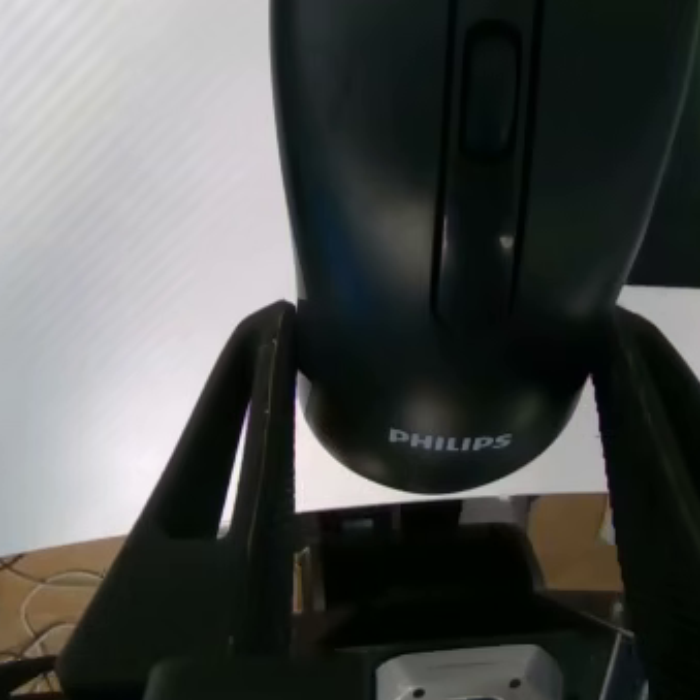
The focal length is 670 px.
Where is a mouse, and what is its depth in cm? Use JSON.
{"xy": [480, 98], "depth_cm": 8.6}
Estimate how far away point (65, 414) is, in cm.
27.7
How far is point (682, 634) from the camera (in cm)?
8.0
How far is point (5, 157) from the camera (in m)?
0.227
